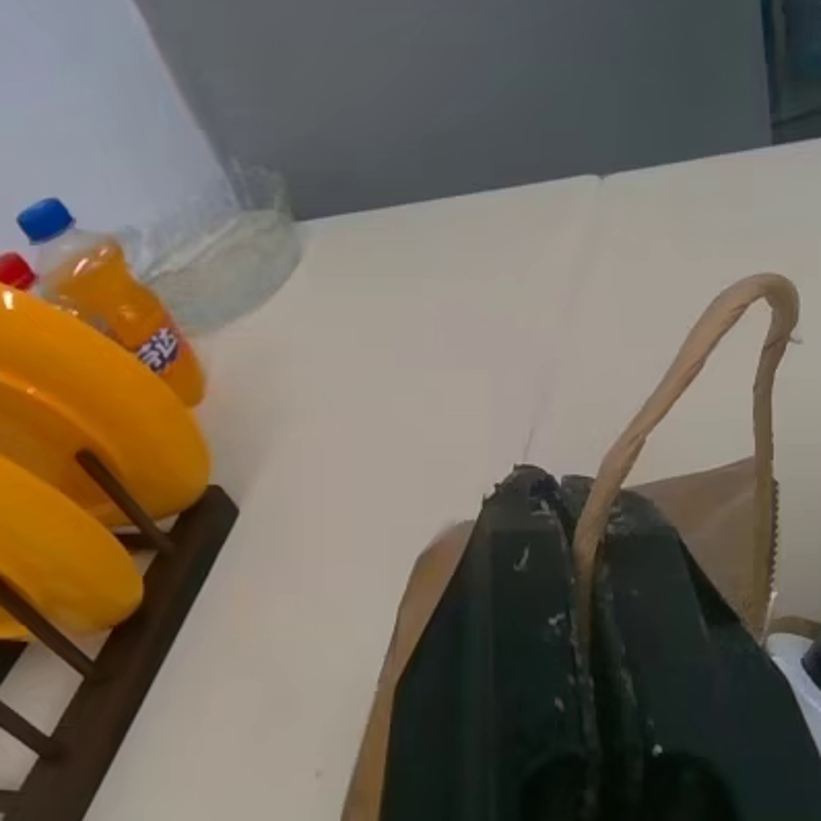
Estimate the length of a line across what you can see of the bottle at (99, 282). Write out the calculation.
Physical span ≈ 13.2 cm
Edges: (17, 221), (195, 355)
Apparent span = √((195 − 17)² + (355 − 221)²) = 223 px
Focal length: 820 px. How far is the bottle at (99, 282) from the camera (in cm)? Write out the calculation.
Depth = focal length × physical span / apparent span = 820 × 13.2 / 223 = 48.5 cm
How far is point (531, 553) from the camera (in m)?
0.07
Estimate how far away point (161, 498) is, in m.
0.41
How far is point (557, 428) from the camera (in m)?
0.43
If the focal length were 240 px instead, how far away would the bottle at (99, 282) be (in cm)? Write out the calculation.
Depth = focal length × physical span / apparent span = 240 × 13.2 / 223 = 14.2 cm
